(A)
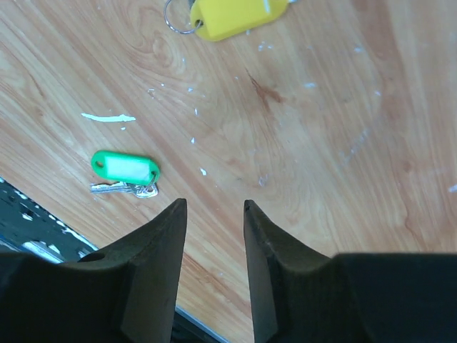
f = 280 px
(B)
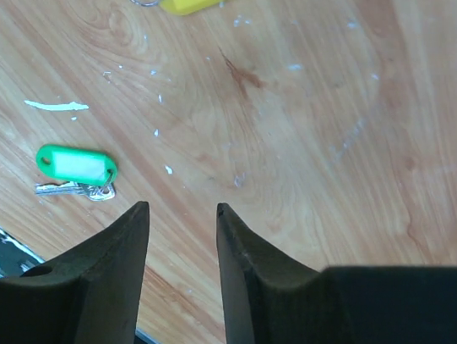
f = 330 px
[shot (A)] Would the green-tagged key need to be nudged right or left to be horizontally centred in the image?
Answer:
right
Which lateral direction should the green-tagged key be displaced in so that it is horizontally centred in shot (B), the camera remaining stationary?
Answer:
right
